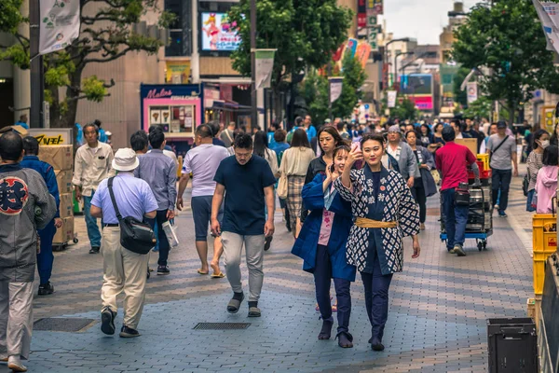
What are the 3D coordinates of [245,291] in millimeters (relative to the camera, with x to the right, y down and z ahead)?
(-376, 1159, 11961)

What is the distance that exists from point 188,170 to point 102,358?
4649 mm

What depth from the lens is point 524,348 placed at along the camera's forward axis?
257 inches

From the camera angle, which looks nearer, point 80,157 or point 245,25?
point 80,157

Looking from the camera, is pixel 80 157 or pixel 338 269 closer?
pixel 338 269

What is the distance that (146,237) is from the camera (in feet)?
30.3

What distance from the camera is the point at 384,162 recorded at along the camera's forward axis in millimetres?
15883

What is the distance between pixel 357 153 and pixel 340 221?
1033mm

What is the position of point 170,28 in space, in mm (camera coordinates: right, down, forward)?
(-5834, -8489, 58125)

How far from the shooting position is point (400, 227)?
8.77m

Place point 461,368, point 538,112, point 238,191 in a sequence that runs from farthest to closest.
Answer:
point 538,112, point 238,191, point 461,368

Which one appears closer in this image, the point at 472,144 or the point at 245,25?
the point at 472,144

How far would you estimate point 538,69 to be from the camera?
35312 millimetres

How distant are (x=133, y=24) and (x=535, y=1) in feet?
75.3

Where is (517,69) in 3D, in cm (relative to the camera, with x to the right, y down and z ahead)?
(773, -380, 3512)

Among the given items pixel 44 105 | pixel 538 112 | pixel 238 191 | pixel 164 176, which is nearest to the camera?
pixel 238 191

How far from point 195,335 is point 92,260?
5.51 m

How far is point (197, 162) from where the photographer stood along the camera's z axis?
12.8 m

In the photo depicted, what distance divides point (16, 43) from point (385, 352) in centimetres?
2035

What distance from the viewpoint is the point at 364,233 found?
28.3 ft

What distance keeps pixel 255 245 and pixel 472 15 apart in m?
26.7

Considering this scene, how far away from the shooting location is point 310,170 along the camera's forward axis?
9914 mm

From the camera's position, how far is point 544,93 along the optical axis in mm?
51844
